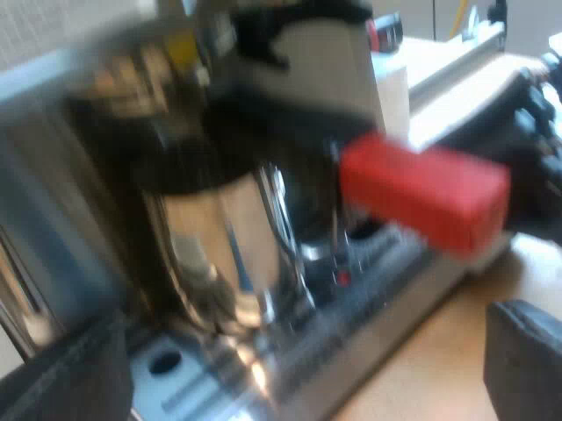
Looking at this photo, what's the depth of the mug at (214, 251)? Answer: 274 millimeters from the camera.
Looking at this photo, what's the depth of the desk at (430, 373)? Answer: 327 millimeters from the camera.
Looking at this photo, what's the depth of pixel (295, 183)? Answer: 183 millimeters from the camera.
Looking at this photo, what's the depth of pixel (184, 184)? Answer: 253 millimeters from the camera.
Looking at this photo, what's the depth of pixel (26, 337)? Answer: 293 millimeters from the camera.
Looking at this photo, what's the depth of pixel (149, 178)? Answer: 266 millimeters from the camera.
